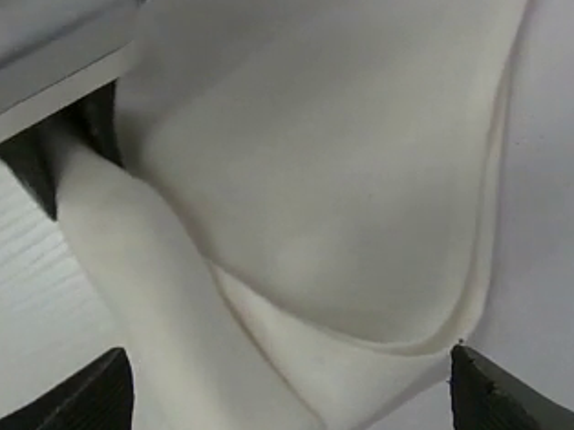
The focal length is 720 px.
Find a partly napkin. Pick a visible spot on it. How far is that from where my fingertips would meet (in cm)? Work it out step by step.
Where the fingertips would meet: pixel (287, 376), depth ≈ 14.9 cm
Partly napkin: pixel (289, 247), depth ≈ 27.6 cm
Ahead = object depth - fingertip depth = 27.6 - 14.9 = 12.7 cm
Right of the fingertips ≈ -0.1 cm
Down from the fingertips ≈ -3.2 cm
Straight-line distance = sqrt(ahead^2 + right^2 + down^2) = sqrt(12.7^2 + (-0.1)^2 + (-3.2)^2) = 13.1 cm
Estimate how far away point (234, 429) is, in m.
0.274
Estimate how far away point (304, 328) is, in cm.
27.3
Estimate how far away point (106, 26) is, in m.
0.118
